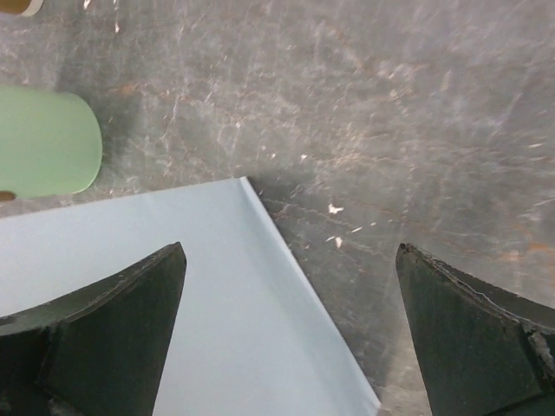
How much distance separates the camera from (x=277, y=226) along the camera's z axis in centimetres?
30.6

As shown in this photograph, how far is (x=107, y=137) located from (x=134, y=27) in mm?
108

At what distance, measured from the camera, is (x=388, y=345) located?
27.7 cm

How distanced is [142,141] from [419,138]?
0.251 m

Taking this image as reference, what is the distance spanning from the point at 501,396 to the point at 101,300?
3.56 inches

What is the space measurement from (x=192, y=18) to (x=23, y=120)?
169 millimetres

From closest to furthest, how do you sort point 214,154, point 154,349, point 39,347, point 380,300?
point 39,347
point 154,349
point 380,300
point 214,154

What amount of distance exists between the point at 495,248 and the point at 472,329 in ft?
0.582

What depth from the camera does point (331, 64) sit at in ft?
0.879

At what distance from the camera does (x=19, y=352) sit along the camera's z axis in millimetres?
62

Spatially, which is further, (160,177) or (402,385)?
(160,177)

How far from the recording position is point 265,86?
0.966 feet

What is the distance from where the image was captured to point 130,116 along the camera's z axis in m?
0.365

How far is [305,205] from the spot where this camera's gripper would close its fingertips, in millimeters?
146

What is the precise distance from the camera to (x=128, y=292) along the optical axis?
0.329 ft

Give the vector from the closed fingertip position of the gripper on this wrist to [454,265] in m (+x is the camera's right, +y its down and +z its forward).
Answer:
(0.115, 0.022, 0.098)

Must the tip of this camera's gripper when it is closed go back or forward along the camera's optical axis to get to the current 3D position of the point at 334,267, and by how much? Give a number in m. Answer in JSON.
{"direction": "forward", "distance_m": 0.139}

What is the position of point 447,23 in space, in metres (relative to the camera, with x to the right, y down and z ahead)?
(0.107, -0.116, 0.230)

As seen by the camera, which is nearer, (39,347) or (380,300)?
(39,347)

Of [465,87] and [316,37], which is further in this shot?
[316,37]

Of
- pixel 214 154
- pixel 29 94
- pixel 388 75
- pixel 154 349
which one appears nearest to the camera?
pixel 154 349

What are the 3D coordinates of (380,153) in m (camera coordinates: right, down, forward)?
(0.073, -0.038, 0.260)

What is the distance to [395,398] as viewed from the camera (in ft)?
0.918

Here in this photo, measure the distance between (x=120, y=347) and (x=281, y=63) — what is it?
0.243 m

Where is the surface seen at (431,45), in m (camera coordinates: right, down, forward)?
(0.099, -0.105, 0.236)

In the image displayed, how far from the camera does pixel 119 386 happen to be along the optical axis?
9.5 cm

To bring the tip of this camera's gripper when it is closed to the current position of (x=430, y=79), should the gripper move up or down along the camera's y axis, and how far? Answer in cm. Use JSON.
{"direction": "up", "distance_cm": 10.1}
